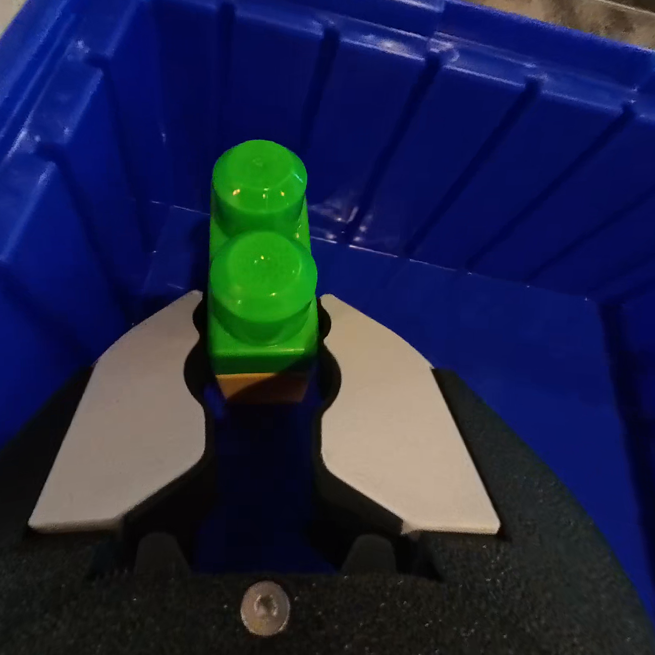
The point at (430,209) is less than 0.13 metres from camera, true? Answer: no
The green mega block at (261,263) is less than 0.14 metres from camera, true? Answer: yes
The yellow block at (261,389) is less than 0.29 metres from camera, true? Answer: yes
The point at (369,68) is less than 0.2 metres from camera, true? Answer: yes
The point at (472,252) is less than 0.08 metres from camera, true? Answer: no
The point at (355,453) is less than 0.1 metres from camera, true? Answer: yes
